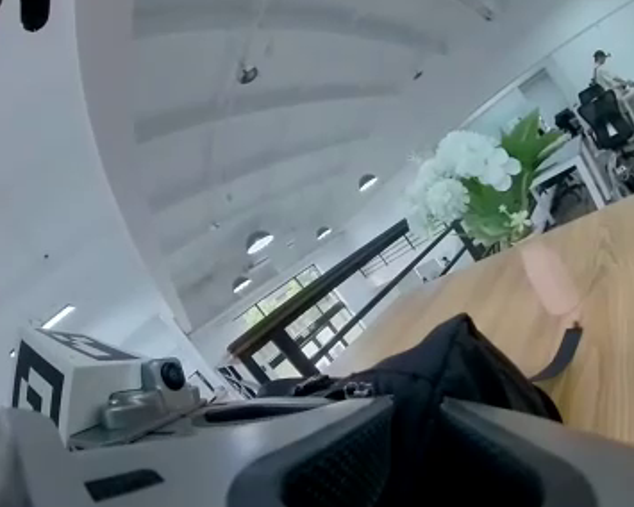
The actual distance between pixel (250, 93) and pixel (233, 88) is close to 0.30 m.
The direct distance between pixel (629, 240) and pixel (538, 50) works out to 5.48 m.
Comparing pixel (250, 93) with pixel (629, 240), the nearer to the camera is pixel (629, 240).
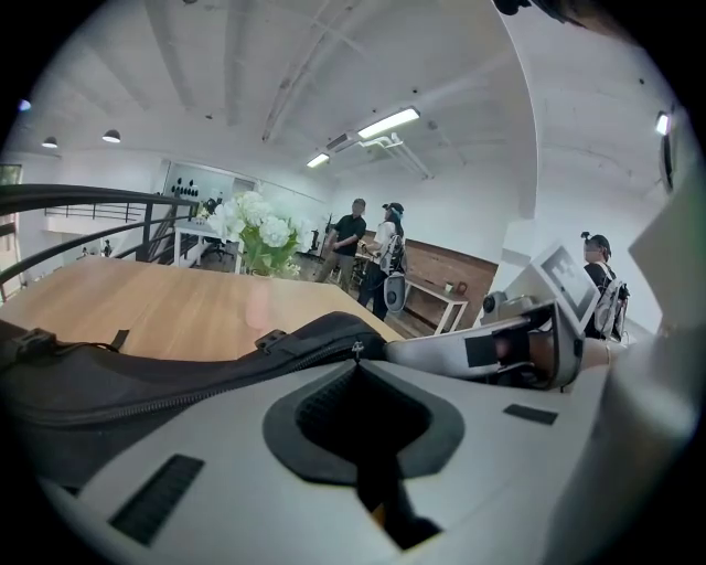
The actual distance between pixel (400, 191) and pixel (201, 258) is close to 4.25 m.
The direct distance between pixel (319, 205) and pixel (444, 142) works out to 4.05 m.
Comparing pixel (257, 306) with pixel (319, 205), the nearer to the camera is pixel (257, 306).
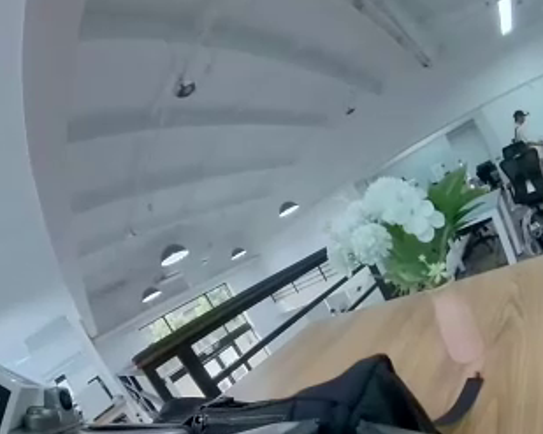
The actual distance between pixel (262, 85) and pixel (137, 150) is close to 1.91 m.
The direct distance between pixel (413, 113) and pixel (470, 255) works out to 3.31 m.
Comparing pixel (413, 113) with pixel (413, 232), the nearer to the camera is pixel (413, 232).
